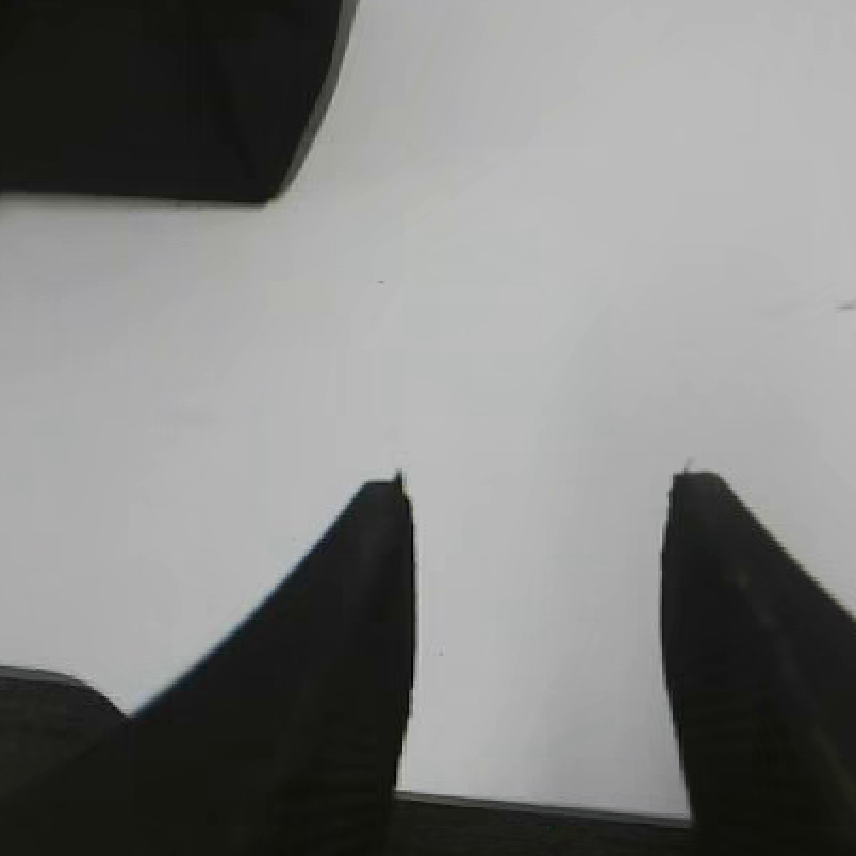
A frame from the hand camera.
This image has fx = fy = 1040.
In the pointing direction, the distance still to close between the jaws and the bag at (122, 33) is 263 mm.
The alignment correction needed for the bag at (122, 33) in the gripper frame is 133 mm left and 23 mm up.
